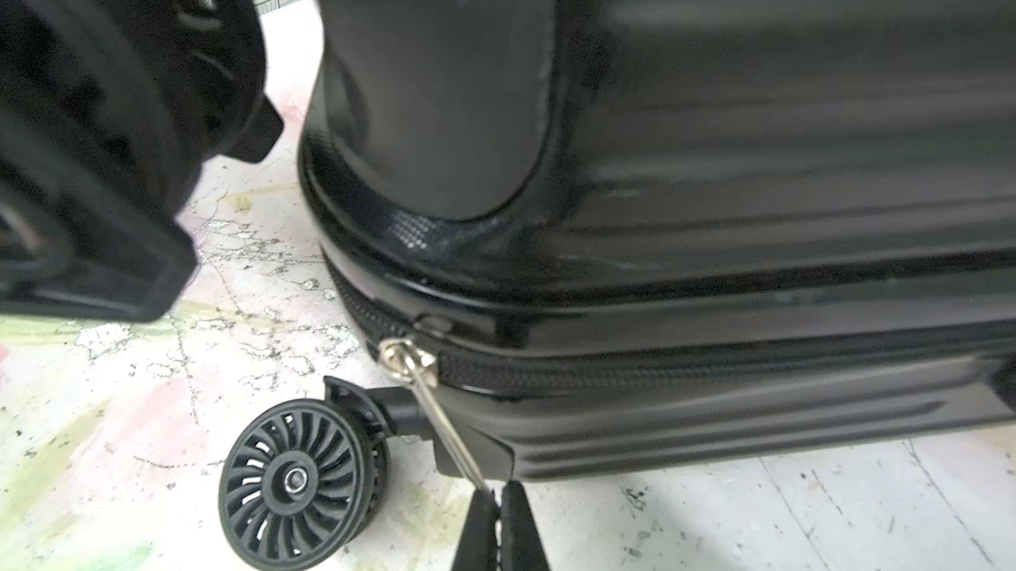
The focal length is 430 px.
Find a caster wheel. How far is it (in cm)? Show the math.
Pixel: (302, 459)
Edges: (220, 477), (371, 497)
Size in the image = sqrt((371 - 220)**2 + (497 - 477)**2) = 152 px
Physical size ~ 5.7 cm
Depth = focal length * physical size / size in the image = 430 * 5.7 / 152 = 16.1 cm
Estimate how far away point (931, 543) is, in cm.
17.0
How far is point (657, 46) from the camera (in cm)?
5.4
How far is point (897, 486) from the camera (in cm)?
18.4
